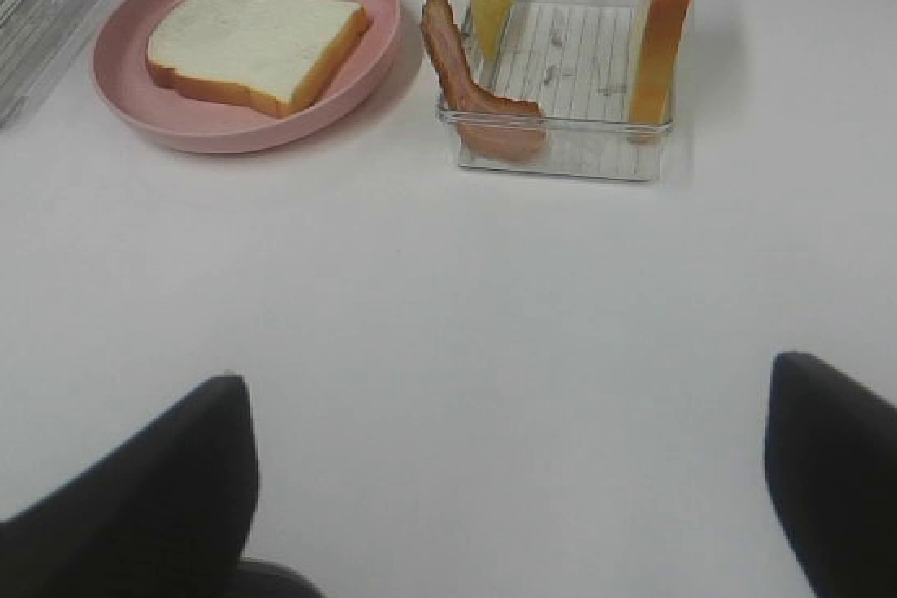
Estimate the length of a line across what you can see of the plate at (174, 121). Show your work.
Physical size ≈ 20.3 cm
Edge pixels: (95, 47), (397, 47)
Apparent size = 397 - 95 = 302 px
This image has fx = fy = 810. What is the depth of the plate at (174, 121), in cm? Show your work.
Depth = focal length · physical size / apparent size = 810 · 20.3 / 302 = 54.4 cm
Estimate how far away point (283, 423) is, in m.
0.388
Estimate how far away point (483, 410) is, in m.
0.386
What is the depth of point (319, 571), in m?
0.343
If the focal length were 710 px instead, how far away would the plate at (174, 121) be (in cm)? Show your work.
Depth = focal length · physical size / apparent size = 710 · 20.3 / 302 = 47.7 cm
